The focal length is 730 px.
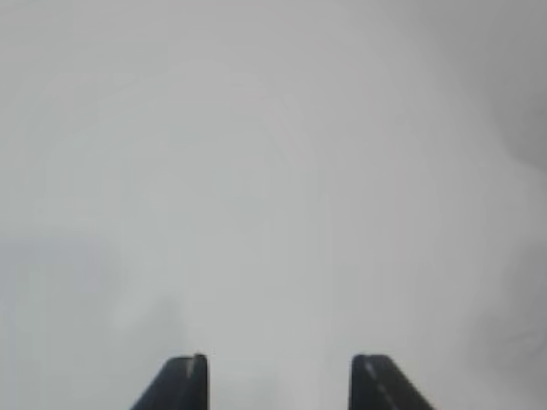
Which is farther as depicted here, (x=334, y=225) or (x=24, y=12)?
(x=24, y=12)

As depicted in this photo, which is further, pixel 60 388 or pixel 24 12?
pixel 24 12

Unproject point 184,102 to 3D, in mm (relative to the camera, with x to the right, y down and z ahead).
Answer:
(-61, -70, 497)

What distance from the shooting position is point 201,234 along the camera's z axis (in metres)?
0.43

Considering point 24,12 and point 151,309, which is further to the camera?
point 24,12

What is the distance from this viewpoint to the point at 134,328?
399mm

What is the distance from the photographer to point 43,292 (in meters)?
0.42

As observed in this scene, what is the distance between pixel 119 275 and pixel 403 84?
21.6 cm

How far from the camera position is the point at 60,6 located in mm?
579

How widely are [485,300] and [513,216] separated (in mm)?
55

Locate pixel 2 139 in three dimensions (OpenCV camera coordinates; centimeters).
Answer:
(-18.5, -4.5, 50.0)

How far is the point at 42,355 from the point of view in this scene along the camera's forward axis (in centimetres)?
39.7

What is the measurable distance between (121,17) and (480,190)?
0.996 feet

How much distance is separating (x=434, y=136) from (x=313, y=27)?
131mm

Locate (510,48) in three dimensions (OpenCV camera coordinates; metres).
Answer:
(0.154, -0.101, 0.482)

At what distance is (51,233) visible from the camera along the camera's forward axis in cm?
44.6

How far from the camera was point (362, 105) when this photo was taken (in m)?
0.47

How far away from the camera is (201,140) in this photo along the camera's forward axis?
47.4cm

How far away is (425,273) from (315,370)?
80 mm

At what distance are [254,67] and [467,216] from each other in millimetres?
184

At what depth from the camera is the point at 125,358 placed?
1.278 ft
